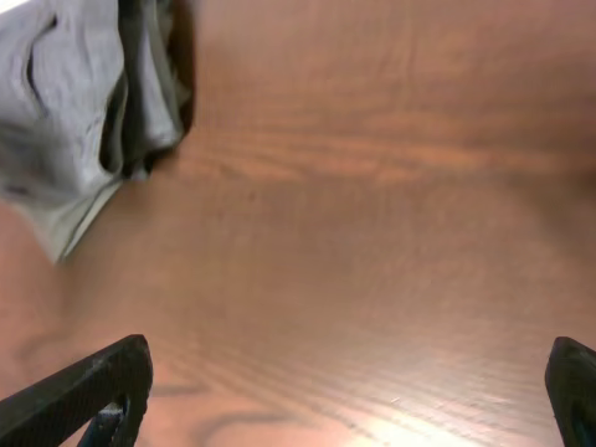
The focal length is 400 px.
Is the grey-green trousers at [66, 112] left or right of the gripper, and by how much, in millimeters? left 283
how much up/down does the arm need to go, in the gripper's own frame, to face the grey-green trousers at [66, 112] straight on
[millimeters] up 5
Going 200 mm along the direction the fingers point: short of the grey-green trousers at [66, 112] still? yes
